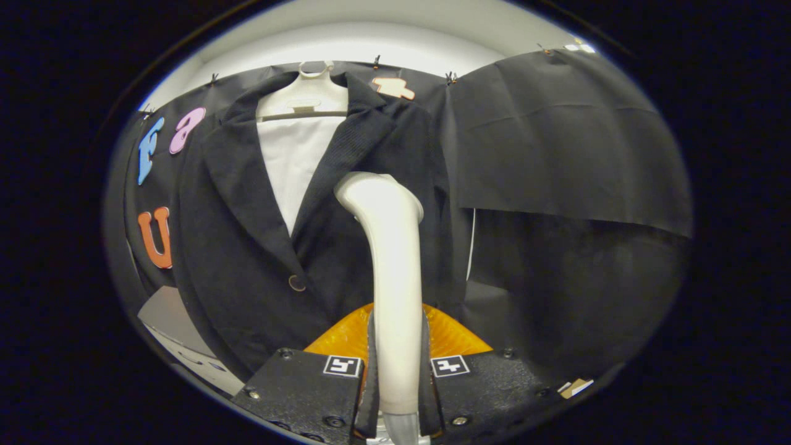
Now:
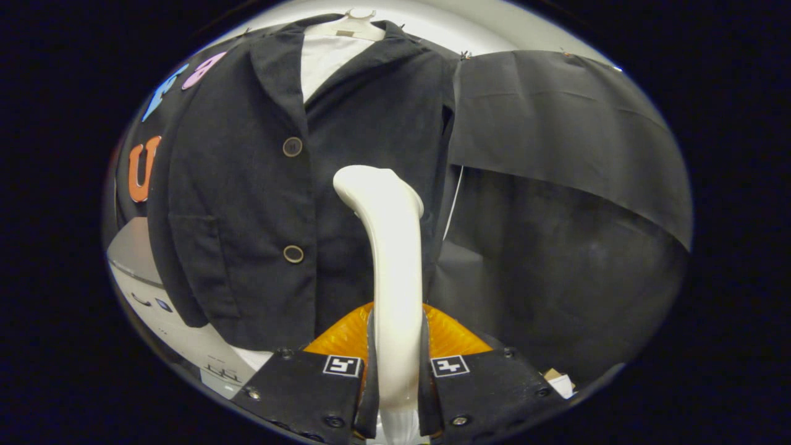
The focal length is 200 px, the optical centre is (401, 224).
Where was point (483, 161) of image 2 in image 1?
[493, 201]
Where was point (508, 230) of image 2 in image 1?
[527, 263]
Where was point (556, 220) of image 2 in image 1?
[572, 249]
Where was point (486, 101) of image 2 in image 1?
[483, 131]
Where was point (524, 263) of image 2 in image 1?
[546, 293]
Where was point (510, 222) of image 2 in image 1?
[529, 256]
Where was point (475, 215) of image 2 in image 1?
[495, 252]
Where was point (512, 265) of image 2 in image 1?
[536, 296]
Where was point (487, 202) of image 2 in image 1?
[504, 238]
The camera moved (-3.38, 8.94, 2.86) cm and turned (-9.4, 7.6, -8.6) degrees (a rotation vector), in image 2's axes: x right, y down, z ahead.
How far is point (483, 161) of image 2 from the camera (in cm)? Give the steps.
Match in image 1: (493, 201)
Lens distortion: too large to triangulate
Depth ≈ 60.5 cm
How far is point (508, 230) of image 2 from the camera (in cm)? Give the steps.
Match in image 1: (527, 263)
Lens distortion: too large to triangulate
Depth ≈ 60.6 cm
